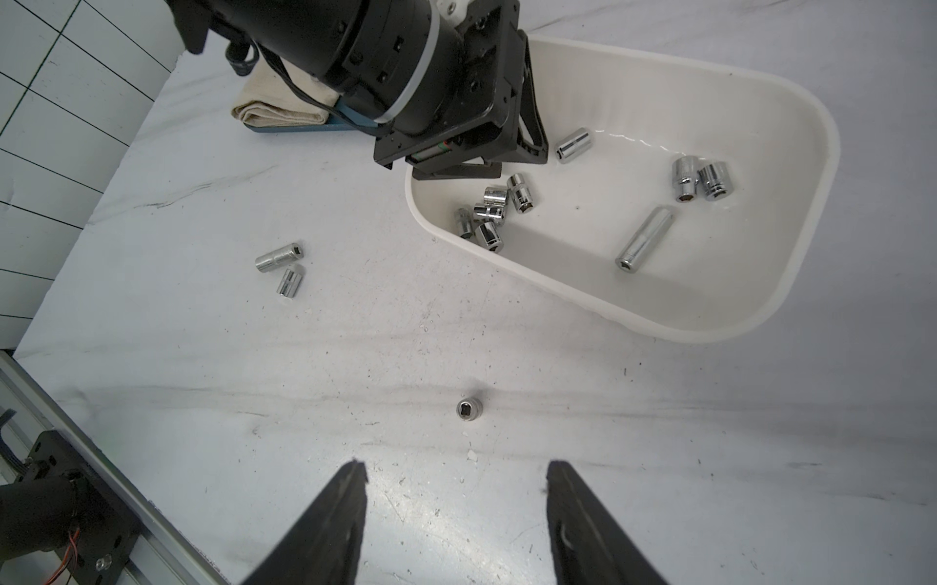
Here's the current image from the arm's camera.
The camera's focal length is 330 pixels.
### Distance of the beige cloth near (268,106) from the gripper fingertips? Reply in plain English.
roughly 444 millimeters

### Left or right: which way must the jaws travel to line up with the steel socket near (519,189)? Reply in plain English.
Right, as far as I can tell.

